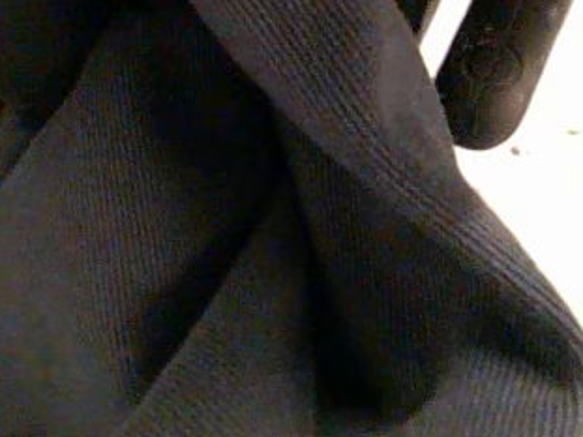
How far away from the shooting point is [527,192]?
519mm

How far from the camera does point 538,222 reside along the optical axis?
1.701ft

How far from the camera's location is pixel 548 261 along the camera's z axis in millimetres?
519

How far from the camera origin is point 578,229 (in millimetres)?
514

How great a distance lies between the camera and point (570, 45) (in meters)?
0.505

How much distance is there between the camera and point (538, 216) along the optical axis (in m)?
0.518

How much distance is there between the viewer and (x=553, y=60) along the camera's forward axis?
50.8 centimetres
